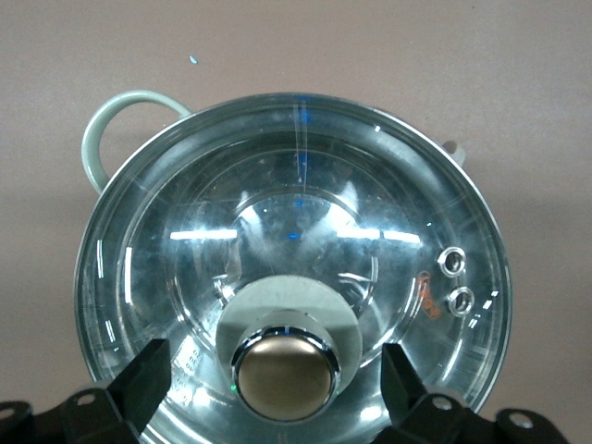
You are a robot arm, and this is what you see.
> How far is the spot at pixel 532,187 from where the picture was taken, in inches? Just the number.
12.2
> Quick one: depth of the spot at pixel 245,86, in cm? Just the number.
30.3
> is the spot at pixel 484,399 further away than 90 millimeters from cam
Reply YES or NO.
YES
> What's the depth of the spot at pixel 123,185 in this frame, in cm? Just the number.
18.1
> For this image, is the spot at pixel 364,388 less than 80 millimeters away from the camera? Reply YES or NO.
NO
